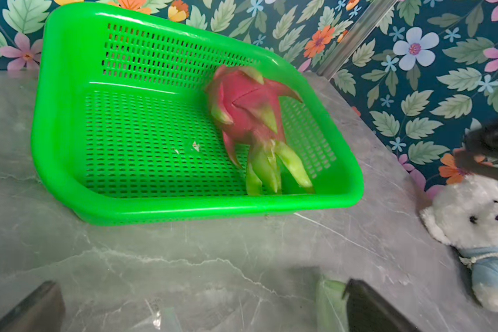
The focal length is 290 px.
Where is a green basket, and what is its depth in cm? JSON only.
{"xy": [132, 161], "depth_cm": 35.5}
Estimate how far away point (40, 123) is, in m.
0.23
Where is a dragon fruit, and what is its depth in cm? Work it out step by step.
Location: (244, 109)
Edge pixels: (249, 67), (266, 186)
Apparent span = √((266 - 249)² + (186 - 67)²) = 120 px
Real span ≈ 15.4 cm
Distance from the camera = focal length · real span / apparent span = 290 · 15.4 / 120 = 37.2 cm
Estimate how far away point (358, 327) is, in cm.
8.7
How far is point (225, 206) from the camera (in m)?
0.26
